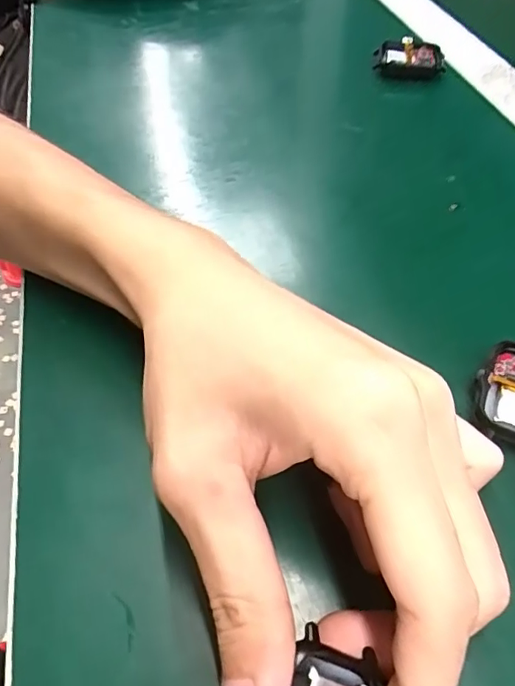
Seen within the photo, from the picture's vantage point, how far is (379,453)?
0.376 feet

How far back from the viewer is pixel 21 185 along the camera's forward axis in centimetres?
20.4

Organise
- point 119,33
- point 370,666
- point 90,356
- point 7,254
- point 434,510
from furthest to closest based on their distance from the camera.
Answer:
point 119,33 → point 7,254 → point 90,356 → point 370,666 → point 434,510

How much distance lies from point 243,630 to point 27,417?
12.4 centimetres

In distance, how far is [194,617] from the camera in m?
0.155

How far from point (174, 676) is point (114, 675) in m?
0.017

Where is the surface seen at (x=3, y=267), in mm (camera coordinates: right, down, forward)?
(-624, -186, 1249)

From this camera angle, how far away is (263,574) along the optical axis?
0.416 feet

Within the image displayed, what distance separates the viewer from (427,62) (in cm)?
35.2

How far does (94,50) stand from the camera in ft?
1.262

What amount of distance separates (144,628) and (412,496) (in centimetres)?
9.5

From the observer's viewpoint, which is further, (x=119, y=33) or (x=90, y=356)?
(x=119, y=33)

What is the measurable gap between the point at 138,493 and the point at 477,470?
4.52 inches

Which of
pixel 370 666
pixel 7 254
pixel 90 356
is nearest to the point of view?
pixel 370 666

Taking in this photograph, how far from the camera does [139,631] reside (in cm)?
15.4

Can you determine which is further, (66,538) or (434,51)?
(434,51)

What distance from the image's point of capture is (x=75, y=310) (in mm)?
223

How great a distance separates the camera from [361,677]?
5.32 inches

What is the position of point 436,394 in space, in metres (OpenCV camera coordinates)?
(0.048, 0.014, 0.137)

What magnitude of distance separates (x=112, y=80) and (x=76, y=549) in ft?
1.062

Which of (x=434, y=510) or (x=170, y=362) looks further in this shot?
(x=170, y=362)

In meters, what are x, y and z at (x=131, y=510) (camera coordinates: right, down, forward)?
(-0.044, 0.058, 0.177)

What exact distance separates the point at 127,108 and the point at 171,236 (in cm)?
20.4
